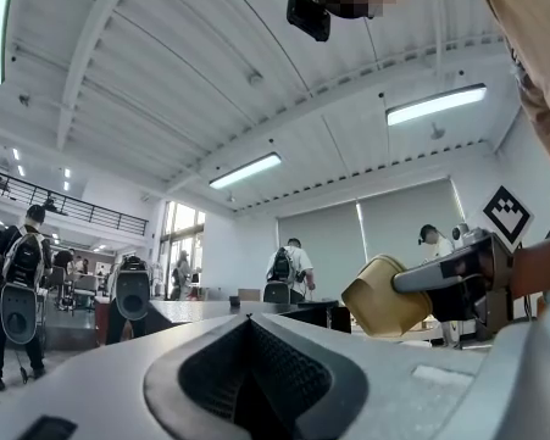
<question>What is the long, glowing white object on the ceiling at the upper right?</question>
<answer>A ceiling light</answer>
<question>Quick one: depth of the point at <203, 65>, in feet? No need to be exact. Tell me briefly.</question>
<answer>Seen from the camera, the point at <203, 65> lies at a depth of 4 feet.</answer>
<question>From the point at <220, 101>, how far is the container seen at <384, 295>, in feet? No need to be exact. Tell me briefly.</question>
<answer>The 3D distance between the point at <220, 101> and the container seen at <384, 295> comes to 7 feet.</answer>
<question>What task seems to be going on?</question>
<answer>People wearing backpack-like gear seem to be working at tables, with a gripper device near a tan object.</answer>
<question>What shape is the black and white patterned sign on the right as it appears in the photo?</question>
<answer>A diamond</answer>
